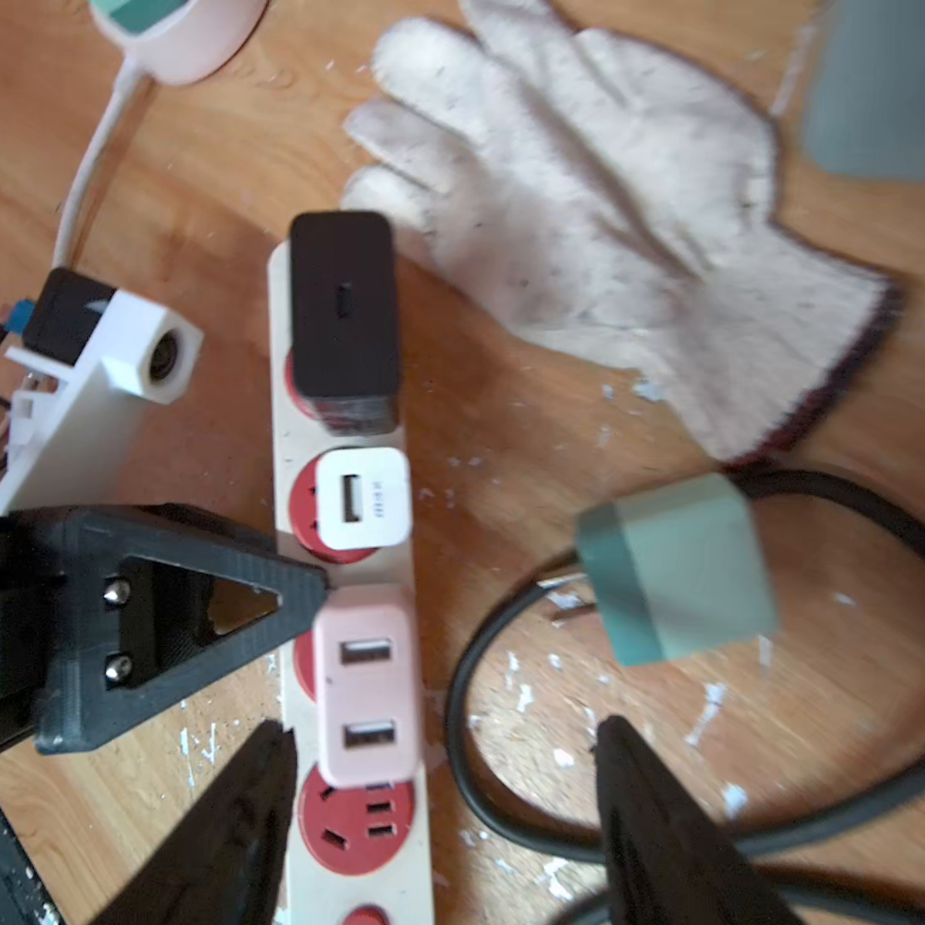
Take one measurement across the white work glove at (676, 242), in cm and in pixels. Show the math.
True size ~ 21.8 cm
Edges: (372, 54), (868, 362)
Size in pixels = sqrt((868 - 372)**2 + (362 - 54)**2) = 584 px
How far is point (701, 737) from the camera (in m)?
0.164
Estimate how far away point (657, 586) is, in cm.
14.4
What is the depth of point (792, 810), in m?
0.153
